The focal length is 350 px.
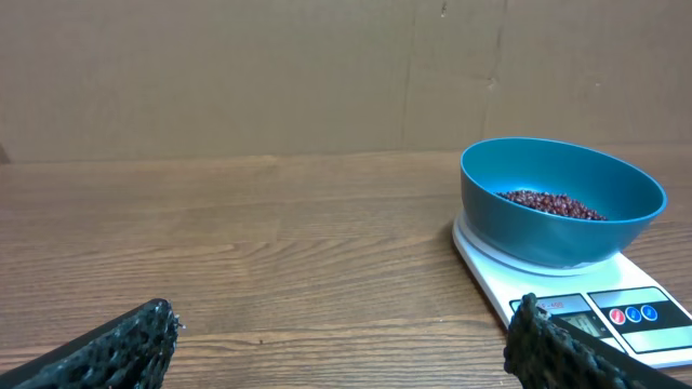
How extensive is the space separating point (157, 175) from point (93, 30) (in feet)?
0.732

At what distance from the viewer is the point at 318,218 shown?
17.38 inches

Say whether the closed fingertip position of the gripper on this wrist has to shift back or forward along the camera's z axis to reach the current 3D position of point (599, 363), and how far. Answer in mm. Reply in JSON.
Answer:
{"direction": "back", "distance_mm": 30}

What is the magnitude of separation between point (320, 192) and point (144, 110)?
1.064 ft

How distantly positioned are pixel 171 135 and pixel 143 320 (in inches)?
22.67

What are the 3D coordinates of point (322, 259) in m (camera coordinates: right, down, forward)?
(-0.026, 0.068, 0.373)

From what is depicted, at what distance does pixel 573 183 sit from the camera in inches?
15.00

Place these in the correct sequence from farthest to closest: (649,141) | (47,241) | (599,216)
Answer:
(649,141) > (47,241) > (599,216)

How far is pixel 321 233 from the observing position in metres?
0.414

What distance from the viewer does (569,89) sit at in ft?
2.008

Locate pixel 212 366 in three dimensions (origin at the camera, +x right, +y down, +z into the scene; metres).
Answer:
(-0.103, 0.131, 0.267)

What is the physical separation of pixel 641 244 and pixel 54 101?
32.69 inches

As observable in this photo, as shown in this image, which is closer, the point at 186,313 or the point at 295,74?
the point at 186,313

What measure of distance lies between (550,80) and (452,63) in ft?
0.599

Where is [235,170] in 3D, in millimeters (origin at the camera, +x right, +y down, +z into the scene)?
(-180, -40, 563)

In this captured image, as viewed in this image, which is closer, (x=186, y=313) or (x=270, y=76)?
(x=186, y=313)

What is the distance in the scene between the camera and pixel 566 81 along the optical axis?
0.605 m

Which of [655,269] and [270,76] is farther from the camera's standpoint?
[270,76]

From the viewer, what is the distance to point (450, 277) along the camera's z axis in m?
0.351

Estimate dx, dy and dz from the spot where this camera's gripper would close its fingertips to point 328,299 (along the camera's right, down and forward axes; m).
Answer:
(-0.017, 0.063, 0.230)

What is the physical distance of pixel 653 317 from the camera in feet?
0.932

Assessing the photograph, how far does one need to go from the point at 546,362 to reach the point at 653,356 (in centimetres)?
26.5

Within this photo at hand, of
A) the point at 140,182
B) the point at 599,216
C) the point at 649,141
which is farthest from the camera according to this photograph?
the point at 649,141

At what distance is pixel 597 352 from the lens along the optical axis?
2.64 inches

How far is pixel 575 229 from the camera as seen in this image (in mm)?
261

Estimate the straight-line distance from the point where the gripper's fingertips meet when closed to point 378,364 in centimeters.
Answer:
20.0

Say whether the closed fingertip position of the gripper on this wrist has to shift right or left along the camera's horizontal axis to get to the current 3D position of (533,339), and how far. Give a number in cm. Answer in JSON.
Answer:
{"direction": "right", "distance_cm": 4.7}
